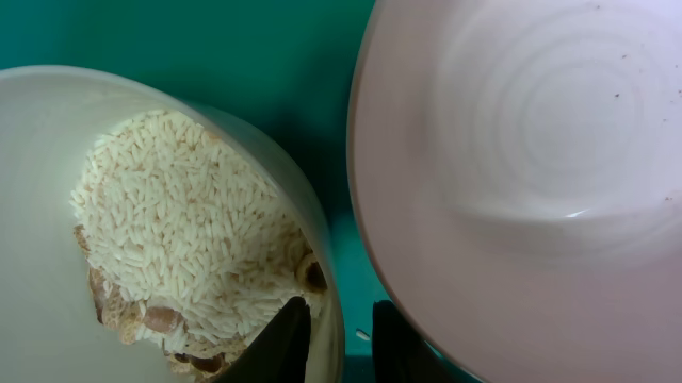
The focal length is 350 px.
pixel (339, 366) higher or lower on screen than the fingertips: lower
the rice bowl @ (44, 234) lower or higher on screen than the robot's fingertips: higher
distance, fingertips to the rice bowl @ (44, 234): 4.0 in
